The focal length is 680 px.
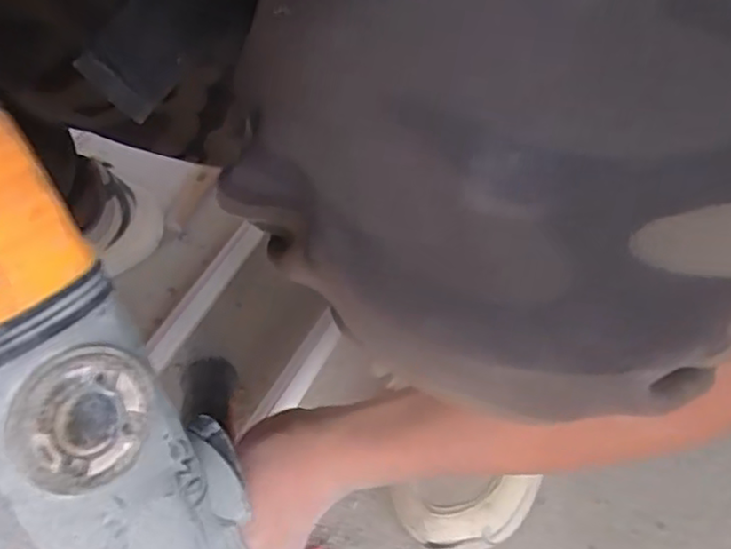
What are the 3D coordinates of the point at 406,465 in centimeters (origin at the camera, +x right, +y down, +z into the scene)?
(2.0, 9.8, 34.1)

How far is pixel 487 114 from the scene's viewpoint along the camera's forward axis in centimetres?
10.8

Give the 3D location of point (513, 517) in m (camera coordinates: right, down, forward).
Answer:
(0.100, 0.167, 0.456)

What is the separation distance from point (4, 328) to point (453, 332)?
0.133m

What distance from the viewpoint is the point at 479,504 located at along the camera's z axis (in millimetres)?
444

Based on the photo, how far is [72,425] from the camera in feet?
0.668

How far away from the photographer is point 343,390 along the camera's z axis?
1.855 ft

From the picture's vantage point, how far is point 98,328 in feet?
0.689

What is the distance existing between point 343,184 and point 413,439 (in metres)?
0.242

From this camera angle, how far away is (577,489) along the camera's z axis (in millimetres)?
495

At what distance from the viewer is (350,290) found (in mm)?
148

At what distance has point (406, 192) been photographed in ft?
0.386

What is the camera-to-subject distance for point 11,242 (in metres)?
0.186

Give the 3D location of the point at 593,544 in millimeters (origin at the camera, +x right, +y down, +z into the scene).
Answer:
(158, 189, 467)
